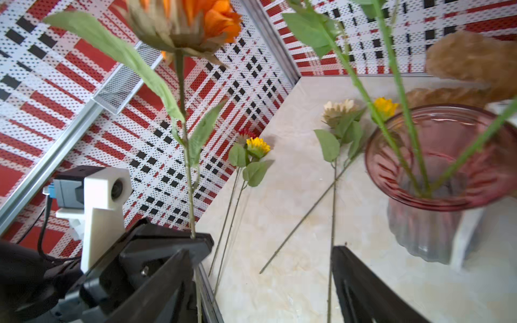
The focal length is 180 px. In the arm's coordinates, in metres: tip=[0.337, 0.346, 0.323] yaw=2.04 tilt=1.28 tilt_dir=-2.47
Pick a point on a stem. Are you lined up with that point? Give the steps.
Stem: at (412, 131)
Going straight down, the gripper lands at: (375, 315)
Gap right in the image: about 0.118 m
Gap up in the image: about 0.116 m
Image right, in the arm's axes = (cos(yaw), sin(yaw)) = (cos(2.04), sin(2.04)) = (-0.452, 0.892)
Image up, in the arm's axes = (-sin(yaw), cos(yaw)) = (-0.892, -0.452)
Move = gap right * image right + gap up * image up = 0.118 * (-0.452, 0.892) + 0.116 * (-0.892, -0.452) = (-0.157, 0.053) m
Goal = tip + move = (0.337, 0.346) + (-0.157, 0.053) = (0.180, 0.399) m
Length of the move = sqrt((-0.157)^2 + 0.053^2) = 0.166 m
Lined up (within 0.02 m)? 0.166 >= 0.02, so no
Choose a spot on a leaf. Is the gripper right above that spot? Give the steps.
Leaf: at (329, 144)
Going straight down, the gripper lands at: (375, 315)
Gap right in the image: about 0.025 m (measured parallel to the ground, though from here the point appears left of the landing spot)
Gap up in the image: about 0.304 m
Image right, in the arm's axes = (cos(yaw), sin(yaw)) = (cos(2.04), sin(2.04)) = (-0.452, 0.892)
Image up, in the arm's axes = (-sin(yaw), cos(yaw)) = (-0.892, -0.452)
Move = gap right * image right + gap up * image up = 0.025 * (-0.452, 0.892) + 0.304 * (-0.892, -0.452) = (-0.282, -0.115) m
Goal = tip + move = (0.337, 0.346) + (-0.282, -0.115) = (0.055, 0.231) m
Length of the move = sqrt((-0.282)^2 + (-0.115)^2) = 0.305 m
Lined up (within 0.02 m)? 0.305 >= 0.02, so no
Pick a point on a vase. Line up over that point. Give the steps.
Vase: at (422, 220)
Going straight down, the gripper lands at: (375, 315)
Gap right in the image: about 0.099 m
Gap up in the image: about 0.064 m
Image right, in the arm's axes = (cos(yaw), sin(yaw)) = (cos(2.04), sin(2.04)) = (-0.452, 0.892)
Image up, in the arm's axes = (-sin(yaw), cos(yaw)) = (-0.892, -0.452)
Move = gap right * image right + gap up * image up = 0.099 * (-0.452, 0.892) + 0.064 * (-0.892, -0.452) = (-0.102, 0.059) m
Goal = tip + move = (0.337, 0.346) + (-0.102, 0.059) = (0.235, 0.405) m
Length of the move = sqrt((-0.102)^2 + 0.059^2) = 0.118 m
Lined up before the move (within 0.02 m)? 0.118 >= 0.02, so no
